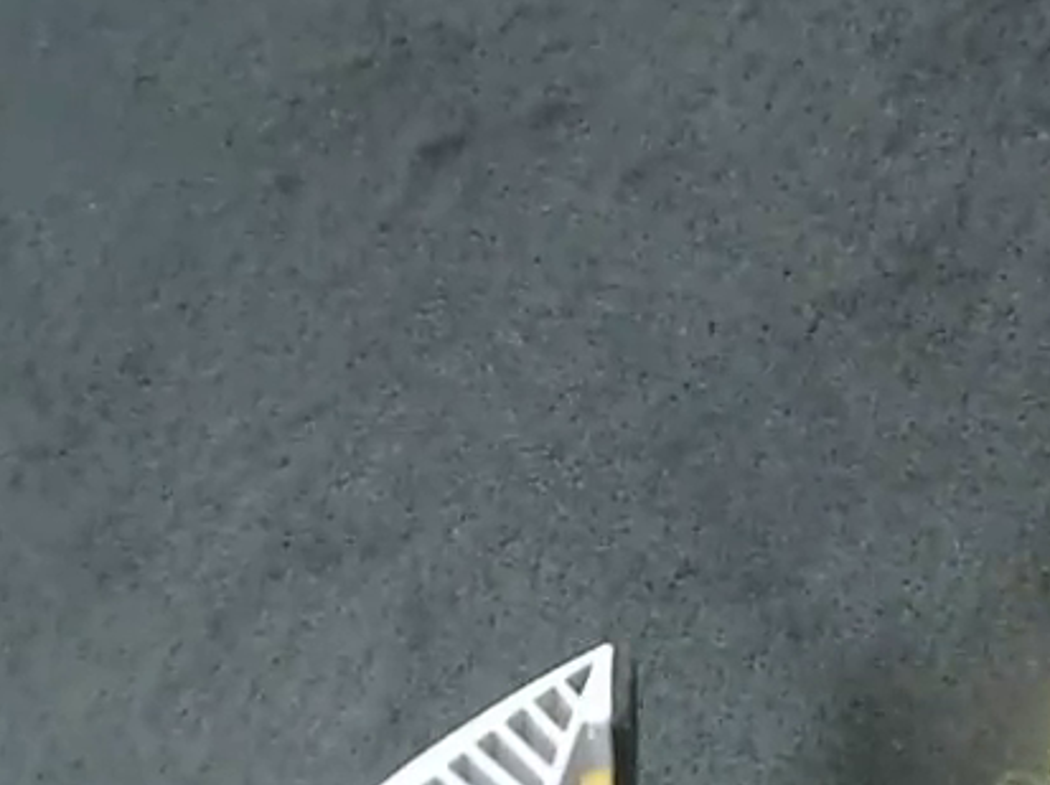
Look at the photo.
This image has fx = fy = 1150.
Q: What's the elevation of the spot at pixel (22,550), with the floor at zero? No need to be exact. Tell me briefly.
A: It's 0.00 metres up.
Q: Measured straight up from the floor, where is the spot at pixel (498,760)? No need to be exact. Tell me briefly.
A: Its height is 0.05 metres.
